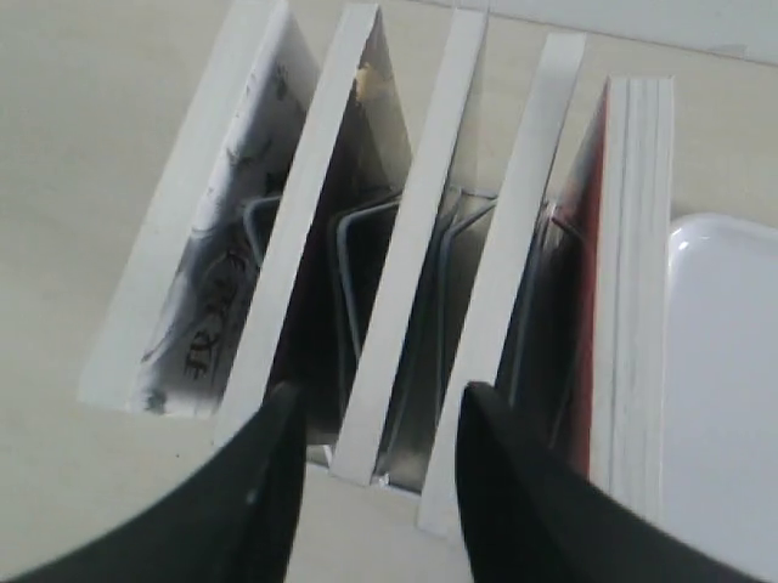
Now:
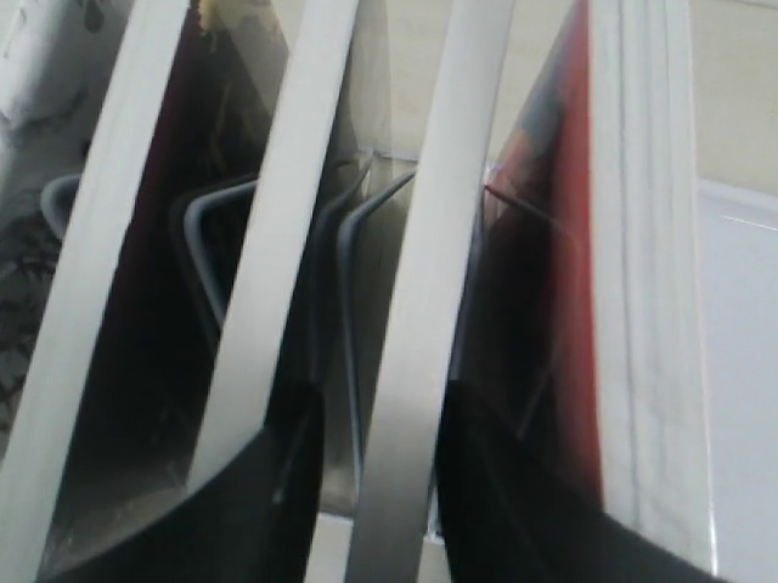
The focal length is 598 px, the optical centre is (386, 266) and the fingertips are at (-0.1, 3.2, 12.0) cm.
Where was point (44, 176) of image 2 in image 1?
[246, 197]
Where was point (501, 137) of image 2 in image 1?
[560, 181]
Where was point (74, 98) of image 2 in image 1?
[265, 145]
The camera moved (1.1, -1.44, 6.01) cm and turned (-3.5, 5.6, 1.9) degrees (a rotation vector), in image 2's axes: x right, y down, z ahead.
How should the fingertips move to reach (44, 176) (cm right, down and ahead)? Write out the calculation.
Match in image 1: (246, 197)
Lens distortion: small
Corrected for the turn = (246, 197) rotated by (3.5, -5.6, -1.9) degrees = (178, 163)
Parallax in x = 178 − 44 = 134 px
Pixels from centre = 178 − 386 = -208 px
Depth = (focal length × move right − pixels from centre × move ahead) ÷ parallax = (598 × 1.1 − (-208) × 6.01) ÷ 134 = (657.8 − (-1250.08)) ÷ 134 = 1907.88 ÷ 134 = 14.2 cm
Right of the camera = (x − centre x) × depth ÷ focal length = (44 − 386) × 14.2 ÷ 598 = -8.1 cm
Down from the camera = (y − centre y) × depth ÷ focal length = (176 − 266) × 14.2 ÷ 598 = -2.1 cm
From the fingertips = (right, down, depth) − fingertips = (-8.1, -2.1, 14.2) − (-0.1, 3.2, 12.0) = (-8.0, -5.3, 2.2) cm
Would the fingertips close on that exact spot? no
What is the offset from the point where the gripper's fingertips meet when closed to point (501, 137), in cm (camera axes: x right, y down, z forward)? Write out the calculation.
Match in image 1: (560, 181)
Lens distortion: small
Corrected for the turn = (560, 181) rotated by (3.5, -5.6, -1.9) degrees = (496, 141)
Parallax in x = 496 − 501 = -5 px, too small to triangulate
Depth ≈ 33.0 cm
Right of the camera = (x − centre x) × depth ÷ focal length = (501 − 386) × 33.0 ÷ 598 = 6.3 cm
Down from the camera = (y − centre y) × depth ÷ focal length = (137 − 266) × 33.0 ÷ 598 = -7.1 cm
From the fingertips = (right, down, depth) − fingertips = (6.3, -7.1, 33.0) − (-0.1, 3.2, 12.0) = (6.4, -10.3, 21.0) cm
Would the fingertips close on that exact spot? no
